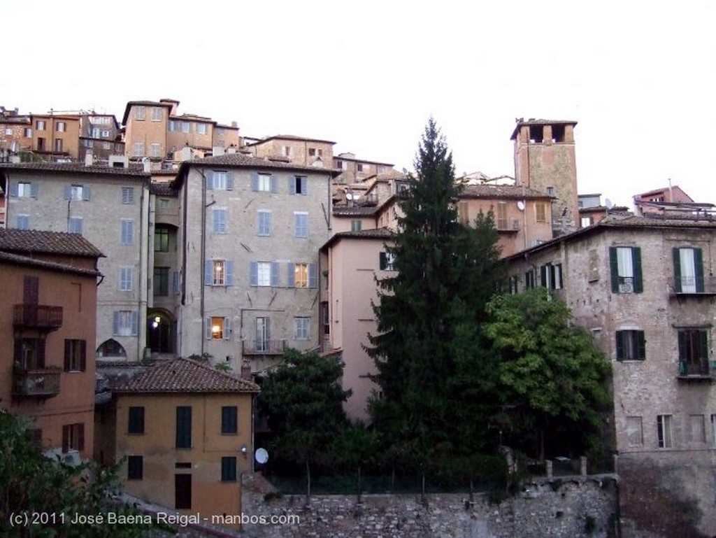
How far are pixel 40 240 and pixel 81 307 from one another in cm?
342

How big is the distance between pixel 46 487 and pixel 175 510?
21705 millimetres

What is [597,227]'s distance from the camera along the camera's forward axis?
35.3 metres

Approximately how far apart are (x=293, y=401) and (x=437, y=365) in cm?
686

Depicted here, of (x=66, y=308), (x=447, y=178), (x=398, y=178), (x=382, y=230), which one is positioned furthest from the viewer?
(x=398, y=178)

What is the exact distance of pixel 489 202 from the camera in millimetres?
50719

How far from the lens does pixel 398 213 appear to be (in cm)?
4894

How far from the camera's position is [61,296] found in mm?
30984

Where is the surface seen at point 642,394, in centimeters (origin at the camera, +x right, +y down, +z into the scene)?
(1193, 528, 3469)

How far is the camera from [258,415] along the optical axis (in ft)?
128

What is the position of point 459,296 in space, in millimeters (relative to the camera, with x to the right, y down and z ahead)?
(4507, 1217, 36875)

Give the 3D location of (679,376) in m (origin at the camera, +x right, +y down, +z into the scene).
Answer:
(13.56, 4.53, 34.81)

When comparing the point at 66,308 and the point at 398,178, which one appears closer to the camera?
the point at 66,308

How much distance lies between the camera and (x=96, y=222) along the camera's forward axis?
48469mm

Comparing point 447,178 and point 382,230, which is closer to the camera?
point 447,178

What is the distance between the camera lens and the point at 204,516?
33281mm

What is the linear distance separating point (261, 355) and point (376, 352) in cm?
1162

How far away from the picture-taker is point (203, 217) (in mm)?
48812

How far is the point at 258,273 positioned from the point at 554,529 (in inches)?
912

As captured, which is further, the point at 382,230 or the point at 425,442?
the point at 382,230

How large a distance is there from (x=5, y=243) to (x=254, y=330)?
19.3m

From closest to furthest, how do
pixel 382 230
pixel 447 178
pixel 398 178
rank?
pixel 447 178 → pixel 382 230 → pixel 398 178

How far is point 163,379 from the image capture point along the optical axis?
115 ft
